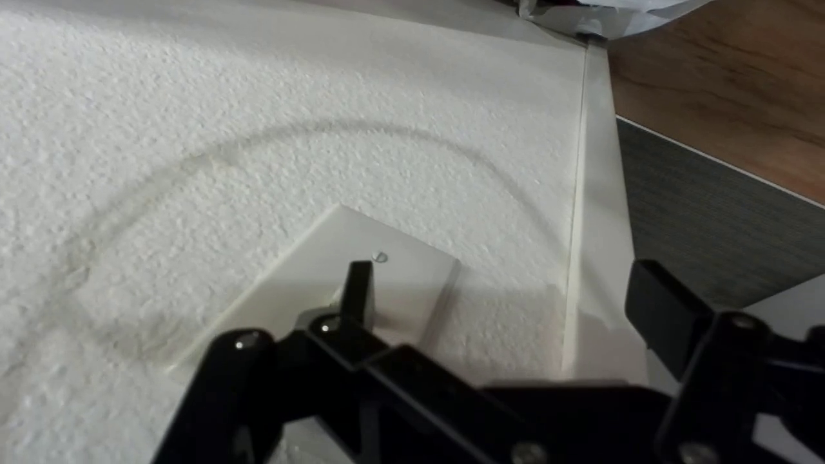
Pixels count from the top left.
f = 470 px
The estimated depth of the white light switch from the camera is twenty-one centimetres.
